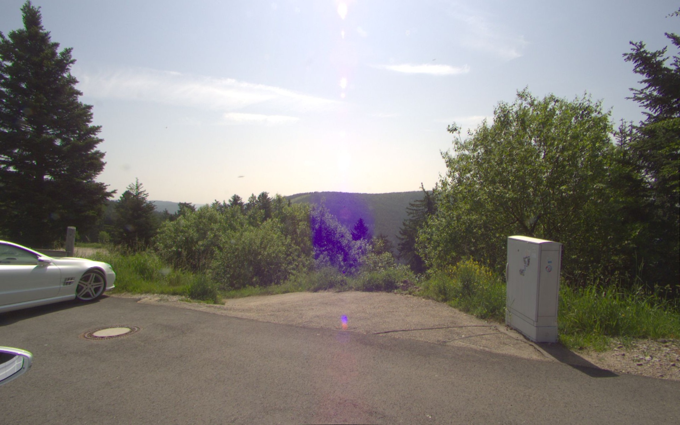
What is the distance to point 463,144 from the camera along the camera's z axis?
40.2 ft

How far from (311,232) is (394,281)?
1100 centimetres

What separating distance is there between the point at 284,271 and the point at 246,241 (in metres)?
2.18

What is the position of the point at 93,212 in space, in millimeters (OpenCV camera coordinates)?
(-12190, -305, 17162)

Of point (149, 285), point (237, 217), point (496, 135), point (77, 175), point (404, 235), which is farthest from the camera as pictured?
point (404, 235)

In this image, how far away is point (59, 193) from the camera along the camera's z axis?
52.9 ft

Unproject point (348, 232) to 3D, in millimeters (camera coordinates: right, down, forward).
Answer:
(479, 773, 20608)

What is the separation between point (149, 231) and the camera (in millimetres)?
29151

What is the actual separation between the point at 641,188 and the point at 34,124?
23.7 metres

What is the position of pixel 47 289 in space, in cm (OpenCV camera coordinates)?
(-516, 120, 613)

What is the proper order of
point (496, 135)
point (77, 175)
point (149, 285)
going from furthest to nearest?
point (77, 175)
point (496, 135)
point (149, 285)

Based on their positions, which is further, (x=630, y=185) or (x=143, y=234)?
(x=143, y=234)

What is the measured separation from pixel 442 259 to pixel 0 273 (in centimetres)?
1204

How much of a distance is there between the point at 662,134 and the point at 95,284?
1319 cm

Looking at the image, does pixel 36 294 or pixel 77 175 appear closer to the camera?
pixel 36 294

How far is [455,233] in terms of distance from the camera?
38.5 feet

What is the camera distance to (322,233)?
18871mm

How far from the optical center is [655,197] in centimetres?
898

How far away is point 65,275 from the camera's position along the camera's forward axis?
6448 millimetres

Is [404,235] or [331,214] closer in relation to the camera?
[331,214]

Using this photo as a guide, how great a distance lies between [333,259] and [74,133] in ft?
49.8

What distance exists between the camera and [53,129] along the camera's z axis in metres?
17.1

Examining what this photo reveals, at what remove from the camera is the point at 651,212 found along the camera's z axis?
29.3ft
